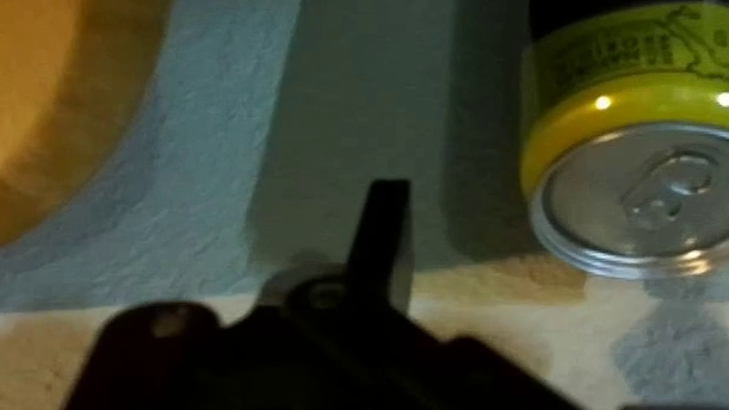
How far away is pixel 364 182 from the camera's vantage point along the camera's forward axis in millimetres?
253

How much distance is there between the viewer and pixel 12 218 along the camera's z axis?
7.52 inches

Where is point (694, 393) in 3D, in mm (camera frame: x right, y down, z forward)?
(78, 45, 202)

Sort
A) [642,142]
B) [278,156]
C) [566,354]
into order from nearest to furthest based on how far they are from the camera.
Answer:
[642,142] → [566,354] → [278,156]

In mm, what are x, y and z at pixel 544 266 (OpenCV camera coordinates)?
(47, 16, 228)

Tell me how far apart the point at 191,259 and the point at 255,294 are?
2.2 cm

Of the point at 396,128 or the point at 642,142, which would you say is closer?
the point at 642,142

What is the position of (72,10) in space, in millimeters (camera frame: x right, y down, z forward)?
(-46, -31, 143)

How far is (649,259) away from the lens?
19.2 cm

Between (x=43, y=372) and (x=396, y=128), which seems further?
(x=396, y=128)

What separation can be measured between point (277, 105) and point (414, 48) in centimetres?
4.8

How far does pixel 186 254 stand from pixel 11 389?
0.05 metres

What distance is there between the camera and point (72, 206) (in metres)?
0.26

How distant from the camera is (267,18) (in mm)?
302

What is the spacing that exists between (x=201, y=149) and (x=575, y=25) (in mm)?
130

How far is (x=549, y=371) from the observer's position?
8.31 inches

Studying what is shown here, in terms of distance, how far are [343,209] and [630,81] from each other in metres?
0.11

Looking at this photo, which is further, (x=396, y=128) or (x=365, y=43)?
(x=365, y=43)

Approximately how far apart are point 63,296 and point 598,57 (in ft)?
0.50

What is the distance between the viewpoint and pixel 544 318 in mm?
219

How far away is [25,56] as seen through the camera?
17.1 centimetres

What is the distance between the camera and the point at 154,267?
9.65 inches

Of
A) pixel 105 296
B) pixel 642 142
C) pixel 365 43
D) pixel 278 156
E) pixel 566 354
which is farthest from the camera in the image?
pixel 365 43
